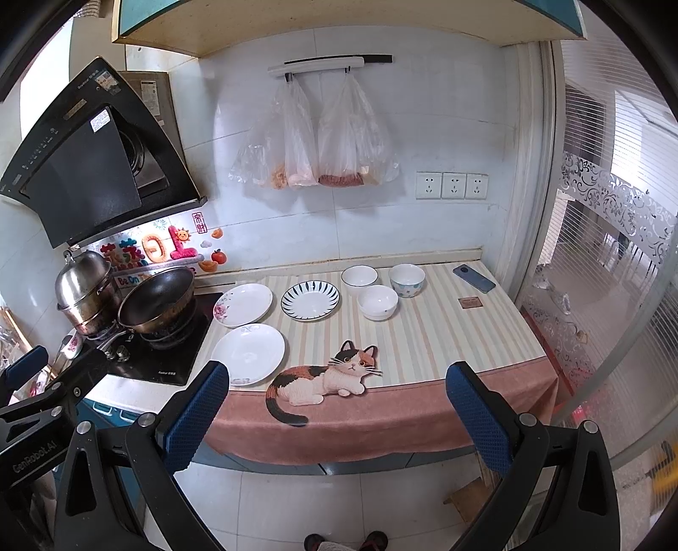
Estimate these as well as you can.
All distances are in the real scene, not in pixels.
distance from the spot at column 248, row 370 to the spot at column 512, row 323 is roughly 755 mm
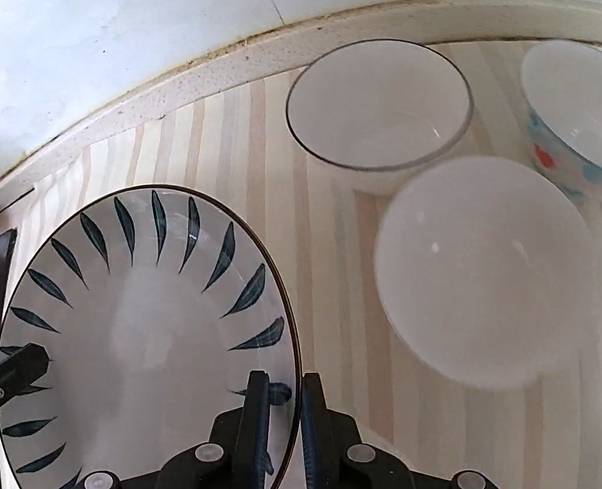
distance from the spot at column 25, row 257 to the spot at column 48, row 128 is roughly 167 mm
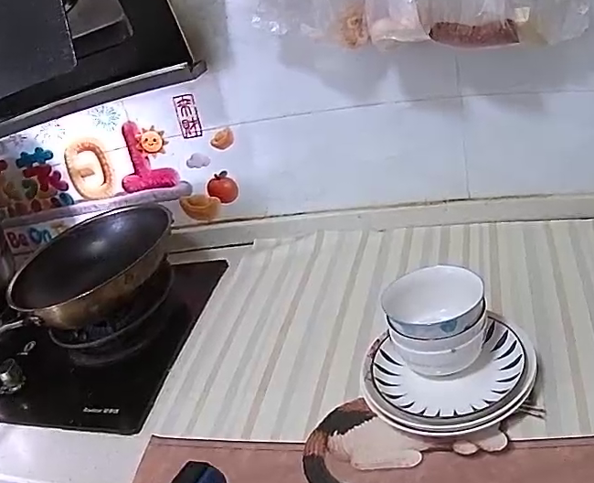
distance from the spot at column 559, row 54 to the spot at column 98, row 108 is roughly 810 mm
